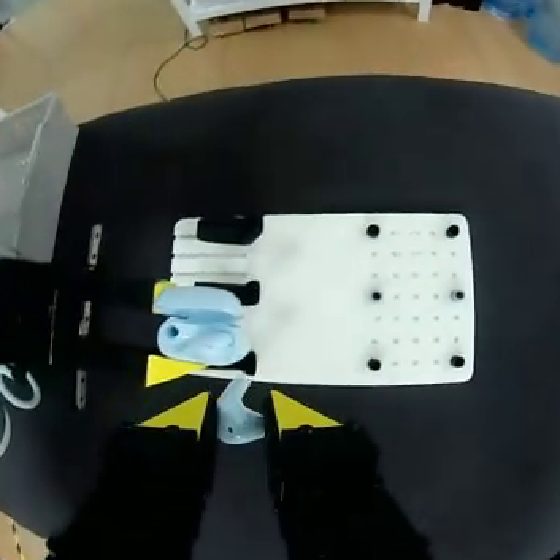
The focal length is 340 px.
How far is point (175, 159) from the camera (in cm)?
37.0
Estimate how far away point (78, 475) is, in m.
0.331
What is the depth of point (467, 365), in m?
0.254
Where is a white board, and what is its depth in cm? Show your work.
Location: (319, 329)
Edge pixels: (323, 214), (323, 384)
Size in the image = 384 − 214 = 170 px
Physical size ≈ 15.7 cm
Depth = focal length × physical size ÷ size in the image = 340 × 15.7 ÷ 170 = 31.4 cm
